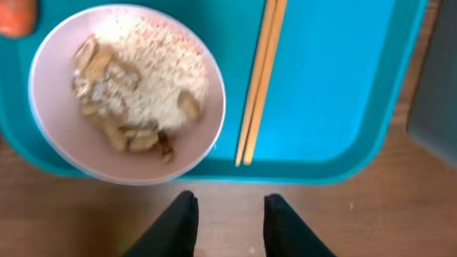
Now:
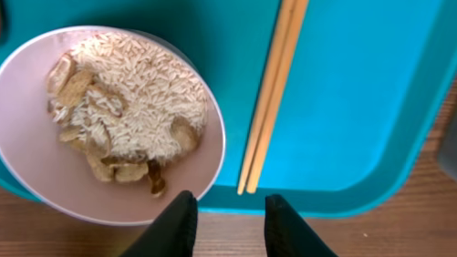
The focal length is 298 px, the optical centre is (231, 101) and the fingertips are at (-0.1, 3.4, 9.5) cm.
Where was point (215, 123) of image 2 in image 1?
[216, 95]
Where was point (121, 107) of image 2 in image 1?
[137, 80]
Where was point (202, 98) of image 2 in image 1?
[204, 74]
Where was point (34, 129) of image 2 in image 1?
[61, 106]
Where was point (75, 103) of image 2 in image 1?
[97, 77]
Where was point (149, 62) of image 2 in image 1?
[160, 42]
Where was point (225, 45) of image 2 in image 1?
[223, 28]
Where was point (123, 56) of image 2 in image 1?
[139, 37]
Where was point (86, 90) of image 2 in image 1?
[107, 65]
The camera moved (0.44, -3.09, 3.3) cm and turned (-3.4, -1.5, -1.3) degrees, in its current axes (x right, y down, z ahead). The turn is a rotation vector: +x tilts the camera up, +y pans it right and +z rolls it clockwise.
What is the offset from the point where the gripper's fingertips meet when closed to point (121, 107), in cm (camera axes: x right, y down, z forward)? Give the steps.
Same point in image 1: (137, 80)
Lens distortion: small
Without the rotation = (137, 80) rotated by (3.4, 1.5, 1.3) degrees = (146, 60)
Disparity in y = 60 - 107 = -47 px
Pixels from centre = 60 - 101 = -41 px
Depth = (focal length · move down - pixels from centre · move ahead) / disparity = (298 · (-3.09) - (-41) · 3.3) / (-47) = (-920.82 - (-135.3)) / (-47) = -785.52 / (-47) = 16.7 cm
Right of the camera = (x - centre x) · depth / focal length = (121 - 231) · 16.7 / 298 = -6.2 cm
Down from the camera = (y - centre y) · depth / focal length = (107 - 101) · 16.7 / 298 = 0.3 cm
Offset = (right, down, depth) - fingertips = (-6.2, 0.3, 16.7) - (-0.1, 3.4, 9.5) = (-6.1, -3.1, 7.2) cm
Between the fingers? no
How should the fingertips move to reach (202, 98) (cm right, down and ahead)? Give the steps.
Same point in image 1: (204, 74)
Lens distortion: small
Without the rotation = (204, 74) rotated by (3.4, 1.5, 1.3) degrees = (213, 56)
Disparity in y = 56 - 98 = -42 px
Pixels from centre = 56 - 101 = -45 px
Depth = (focal length · move down - pixels from centre · move ahead) / disparity = (298 · (-3.09) - (-45) · 3.3) / (-42) = (-920.82 - (-148.5)) / (-42) = -772.32 / (-42) = 18.4 cm
Right of the camera = (x - centre x) · depth / focal length = (202 - 231) · 18.4 / 298 = -1.8 cm
Down from the camera = (y - centre y) · depth / focal length = (98 - 101) · 18.4 / 298 = -0.2 cm
Offset = (right, down, depth) - fingertips = (-1.8, -0.2, 18.4) - (-0.1, 3.4, 9.5) = (-1.7, -3.6, 8.9) cm
Between the fingers? no
